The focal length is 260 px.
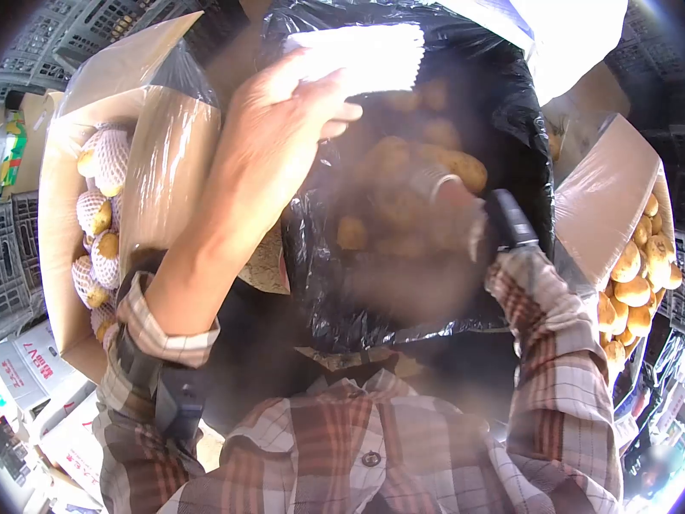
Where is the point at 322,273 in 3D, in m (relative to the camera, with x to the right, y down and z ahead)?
(-0.023, 0.019, 0.298)

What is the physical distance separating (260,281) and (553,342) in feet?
1.844

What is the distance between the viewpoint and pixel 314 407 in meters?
0.203

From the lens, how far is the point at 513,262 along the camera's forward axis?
24.4 cm

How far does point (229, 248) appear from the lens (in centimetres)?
12.2

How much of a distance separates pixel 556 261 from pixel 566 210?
0.292ft

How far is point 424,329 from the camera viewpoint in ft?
0.979

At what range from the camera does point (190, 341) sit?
0.463 ft

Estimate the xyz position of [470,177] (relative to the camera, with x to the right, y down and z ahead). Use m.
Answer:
(0.217, -0.137, 0.395)

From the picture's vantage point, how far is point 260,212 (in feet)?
0.387

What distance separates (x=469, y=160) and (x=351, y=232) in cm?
26.0

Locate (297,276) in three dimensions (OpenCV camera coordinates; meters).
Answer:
(-0.049, 0.021, 0.283)

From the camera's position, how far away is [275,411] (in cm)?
19.6

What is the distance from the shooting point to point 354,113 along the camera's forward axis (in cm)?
17.9

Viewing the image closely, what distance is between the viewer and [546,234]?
283 millimetres
